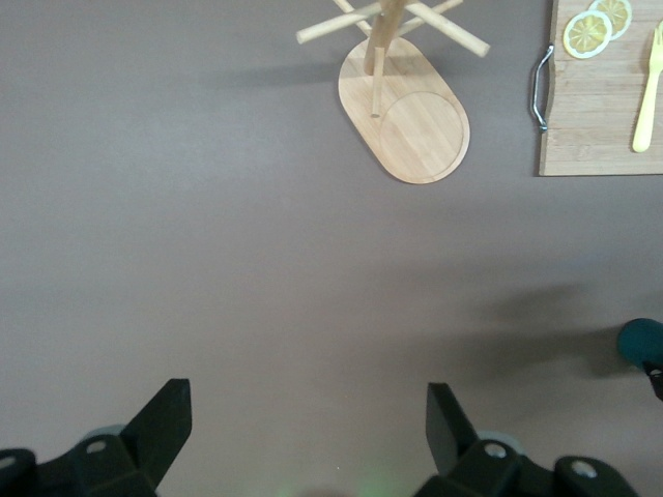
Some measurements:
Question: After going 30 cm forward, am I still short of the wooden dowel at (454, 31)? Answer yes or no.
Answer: no

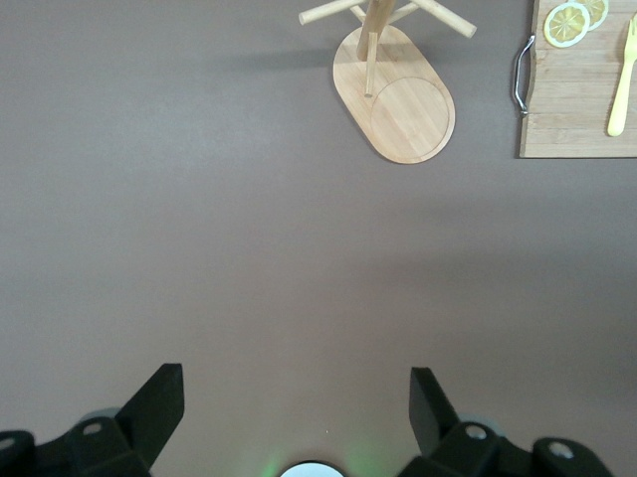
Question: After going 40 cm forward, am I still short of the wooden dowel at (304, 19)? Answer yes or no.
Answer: no

